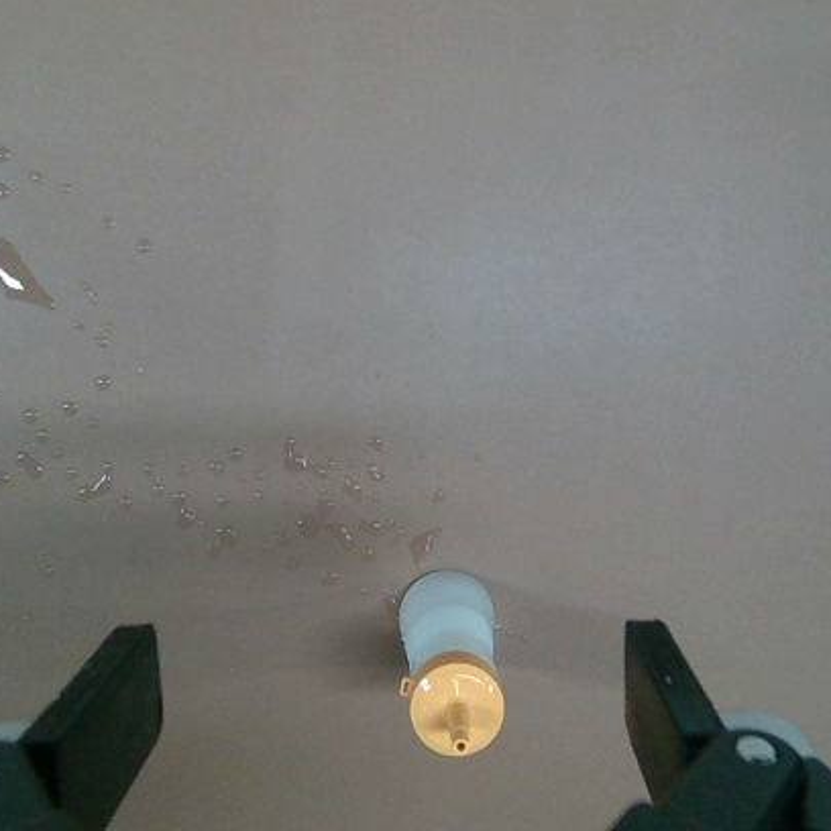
Relative to the jaws, the side-to-side position of the sauce at (451, 658) is 1.6 centimeters to the right.
In the pointing direction, the distance still to close between the jaws and the sauce at (451, 658) is 27.0 centimeters.
In the gripper's frame, the sauce at (451, 658) sits relative to its pointing line, up or down, at 15.2 centimeters down.
